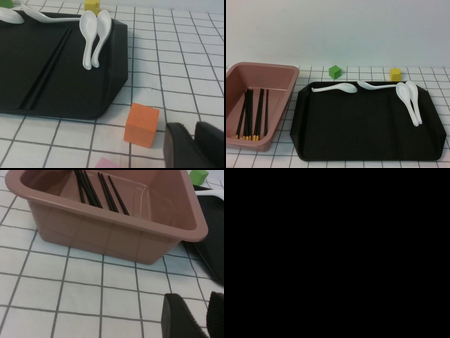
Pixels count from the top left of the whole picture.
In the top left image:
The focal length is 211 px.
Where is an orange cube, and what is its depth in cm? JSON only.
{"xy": [141, 127], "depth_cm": 23.2}
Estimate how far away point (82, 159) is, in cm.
24.2
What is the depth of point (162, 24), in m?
0.48
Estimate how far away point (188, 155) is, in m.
0.08
